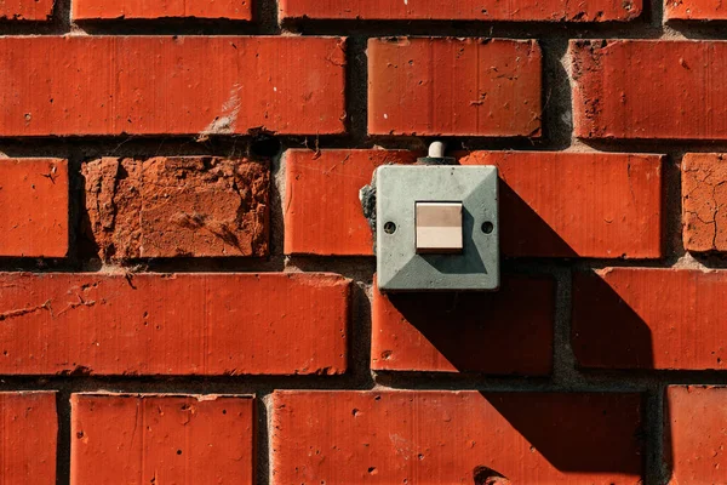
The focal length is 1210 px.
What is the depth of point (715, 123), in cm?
79.0
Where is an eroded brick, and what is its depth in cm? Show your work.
Location: (177, 206)
Endpoints: (85, 206), (267, 209)
Size in pixels = sqrt((267 - 85)**2 + (209 - 206)**2) = 182 px
True size ~ 11.9 cm
Distance from the camera = focal length * true size / size in pixels = 1210 * 11.9 / 182 = 79.1 cm
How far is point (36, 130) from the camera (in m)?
0.790
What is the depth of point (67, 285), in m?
0.790
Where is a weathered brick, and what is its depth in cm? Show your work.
Location: (528, 201)
Endpoints: (288, 198), (659, 205)
Size in pixels = sqrt((659 - 288)**2 + (205 - 198)**2) = 371 px
True size ~ 24.2 cm
Distance from the camera = focal length * true size / size in pixels = 1210 * 24.2 / 371 = 78.9 cm
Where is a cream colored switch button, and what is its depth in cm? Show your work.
Location: (439, 227)
Endpoints: (438, 203), (440, 252)
Size in pixels = sqrt((440 - 438)**2 + (252 - 203)**2) = 49 px
True size ~ 3.1 cm
Distance from the camera = focal length * true size / size in pixels = 1210 * 3.1 / 49 = 76.6 cm
